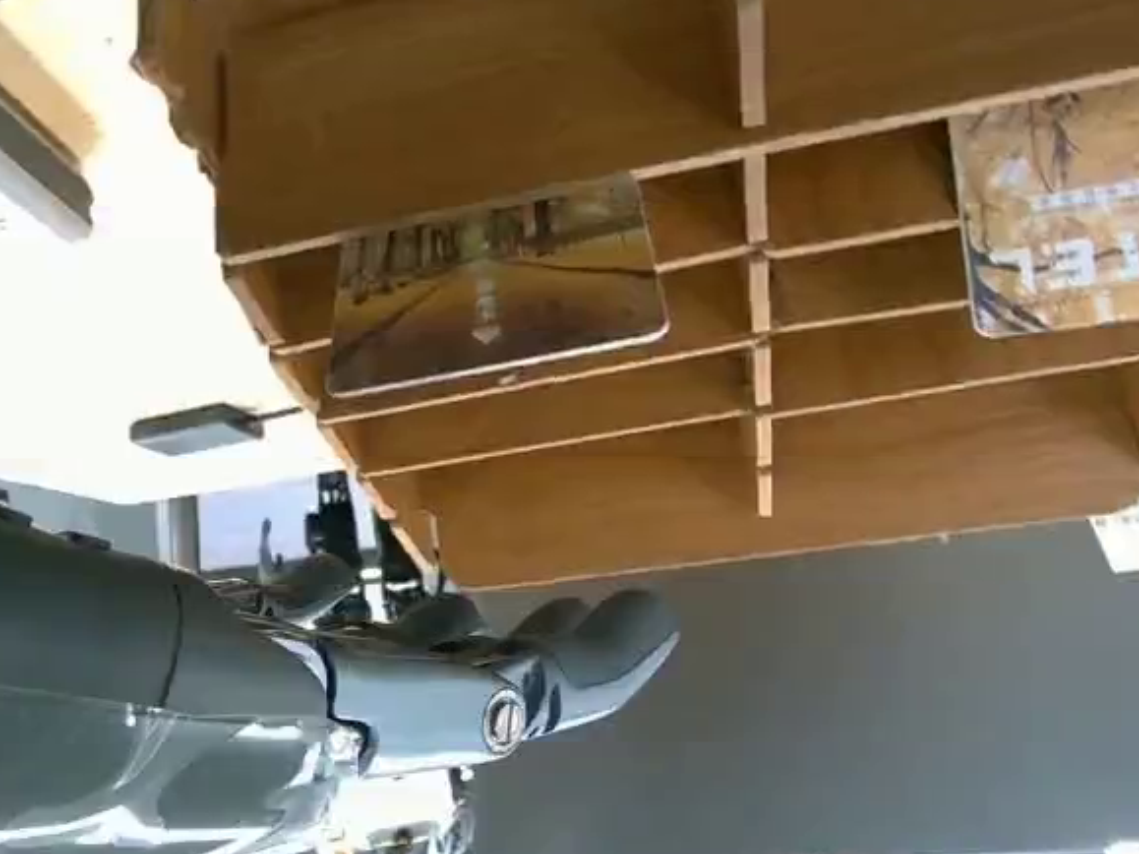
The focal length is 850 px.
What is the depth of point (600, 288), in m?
0.132
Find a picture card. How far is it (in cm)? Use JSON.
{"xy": [492, 282], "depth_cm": 14.0}
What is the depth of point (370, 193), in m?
0.155
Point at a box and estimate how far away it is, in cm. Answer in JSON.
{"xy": [831, 457], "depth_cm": 24.1}
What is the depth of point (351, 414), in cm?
20.0
